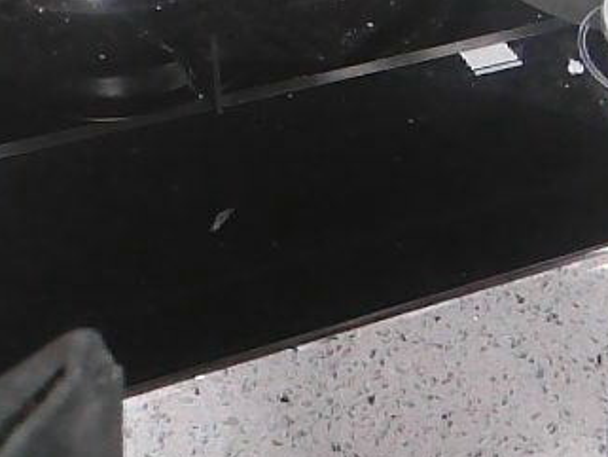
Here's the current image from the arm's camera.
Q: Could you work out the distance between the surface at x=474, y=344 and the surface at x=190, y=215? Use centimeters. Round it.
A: 10 cm
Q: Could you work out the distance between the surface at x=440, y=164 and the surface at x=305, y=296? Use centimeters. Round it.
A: 7 cm
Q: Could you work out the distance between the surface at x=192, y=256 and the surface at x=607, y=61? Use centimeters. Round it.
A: 16 cm
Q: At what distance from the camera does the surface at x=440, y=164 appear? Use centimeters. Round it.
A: 31 cm
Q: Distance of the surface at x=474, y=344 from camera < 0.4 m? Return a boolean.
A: true
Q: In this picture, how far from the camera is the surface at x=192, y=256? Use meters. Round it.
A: 0.29 m
